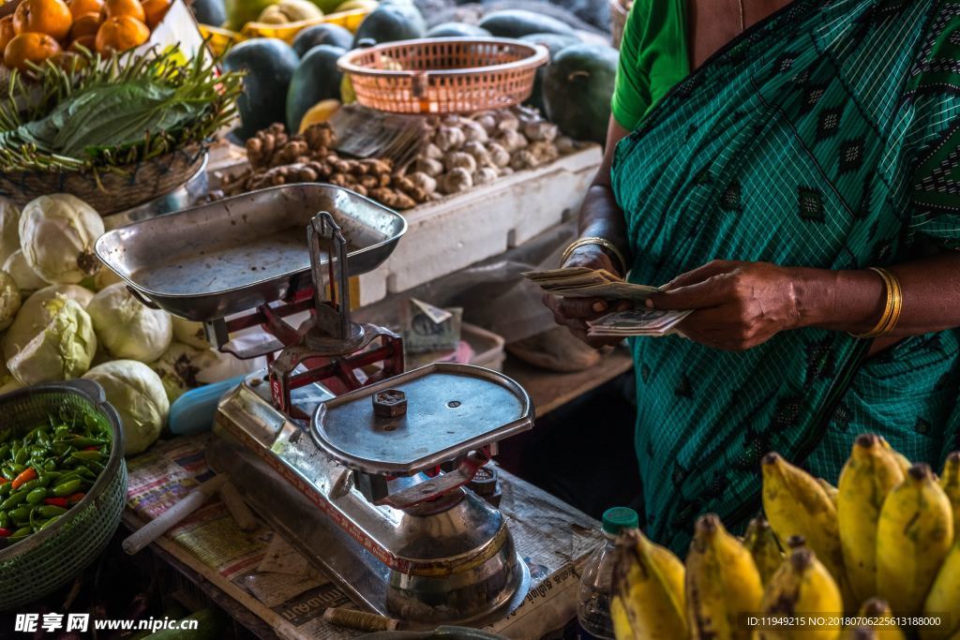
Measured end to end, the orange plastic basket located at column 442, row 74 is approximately 0.30 m.
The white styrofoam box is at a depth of 1.99 m.
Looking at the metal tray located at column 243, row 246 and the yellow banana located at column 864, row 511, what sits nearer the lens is the yellow banana.
